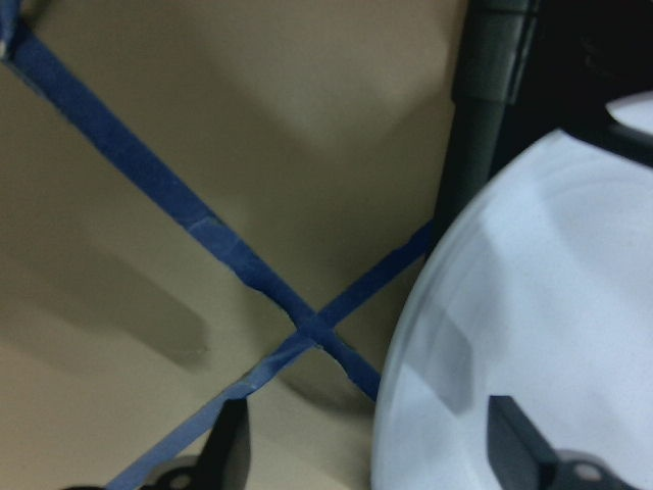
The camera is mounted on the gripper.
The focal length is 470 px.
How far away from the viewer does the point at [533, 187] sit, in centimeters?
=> 14.0 centimeters
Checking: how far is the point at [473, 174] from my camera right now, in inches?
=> 5.6 inches
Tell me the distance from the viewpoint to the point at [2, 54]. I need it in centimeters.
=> 10.5 centimeters
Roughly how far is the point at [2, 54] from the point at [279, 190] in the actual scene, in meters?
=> 0.073 meters
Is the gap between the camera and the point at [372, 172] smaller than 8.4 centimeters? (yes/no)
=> no
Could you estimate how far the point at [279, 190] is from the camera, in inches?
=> 5.5 inches
